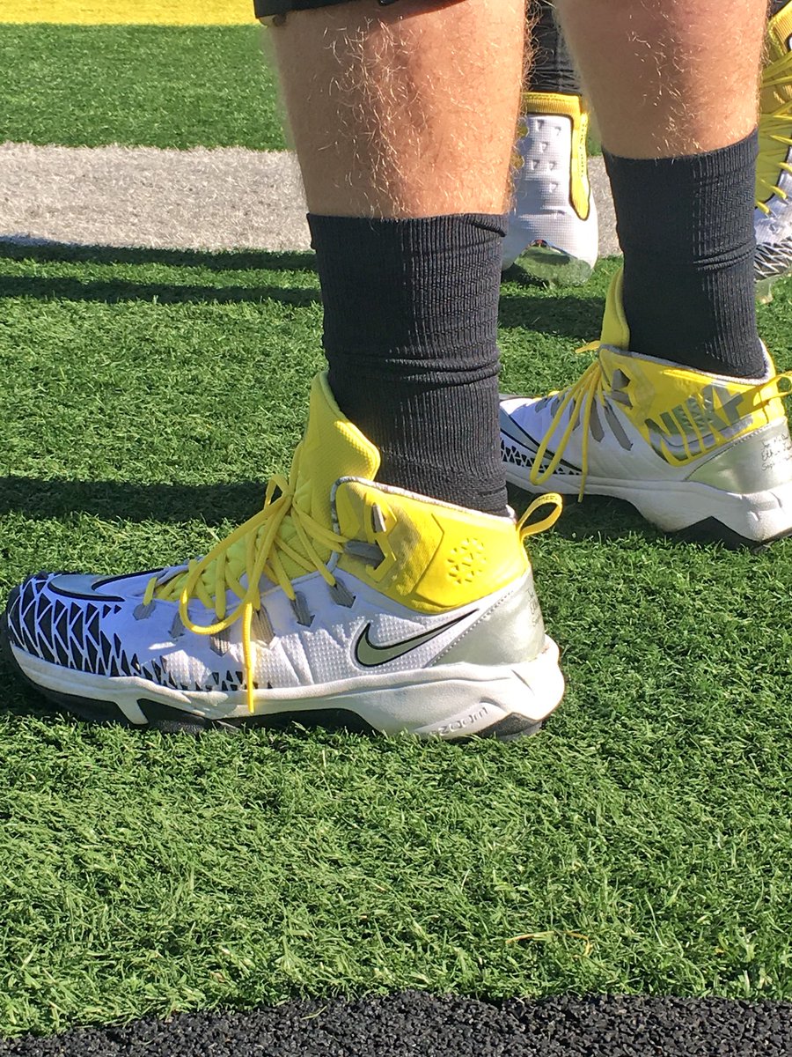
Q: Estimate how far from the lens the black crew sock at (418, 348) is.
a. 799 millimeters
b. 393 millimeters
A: a. 799 millimeters
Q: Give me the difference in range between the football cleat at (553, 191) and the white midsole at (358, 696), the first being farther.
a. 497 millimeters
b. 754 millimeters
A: b. 754 millimeters
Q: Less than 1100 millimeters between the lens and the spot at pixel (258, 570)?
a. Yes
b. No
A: a. Yes
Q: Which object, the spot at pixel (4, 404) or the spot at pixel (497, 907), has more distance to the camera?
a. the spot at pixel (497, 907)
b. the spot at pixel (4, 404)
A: b. the spot at pixel (4, 404)
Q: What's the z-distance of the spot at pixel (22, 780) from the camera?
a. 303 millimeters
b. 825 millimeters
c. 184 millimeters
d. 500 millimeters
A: b. 825 millimeters
